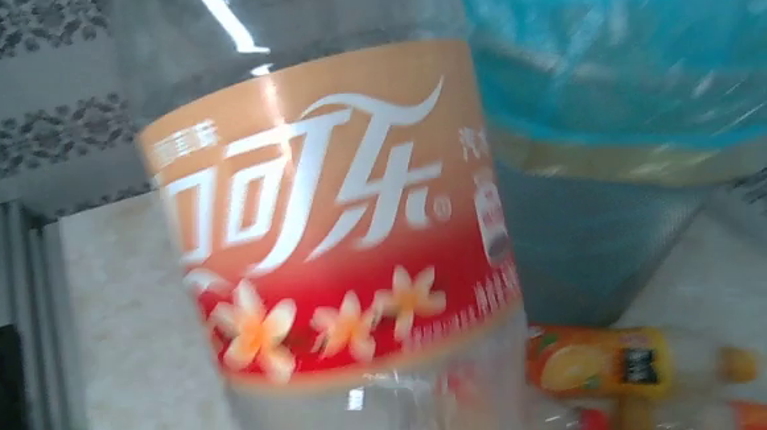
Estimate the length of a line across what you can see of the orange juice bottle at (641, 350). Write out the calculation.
Physical size ≈ 5.5 cm
Endpoints: (641, 394), (642, 327)
Size in the image = √((642 − 641)² + (394 − 327)²) = 67 px
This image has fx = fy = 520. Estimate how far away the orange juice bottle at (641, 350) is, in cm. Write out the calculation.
Depth = focal length × physical size / size in the image = 520 × 5.5 / 67 = 42.7 cm
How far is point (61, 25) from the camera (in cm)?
54.6
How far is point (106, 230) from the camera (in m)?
0.612
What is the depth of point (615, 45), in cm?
25.8
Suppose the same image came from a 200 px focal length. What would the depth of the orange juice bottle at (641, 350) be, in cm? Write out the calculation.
Depth = focal length × physical size / size in the image = 200 × 5.5 / 67 = 16.4 cm
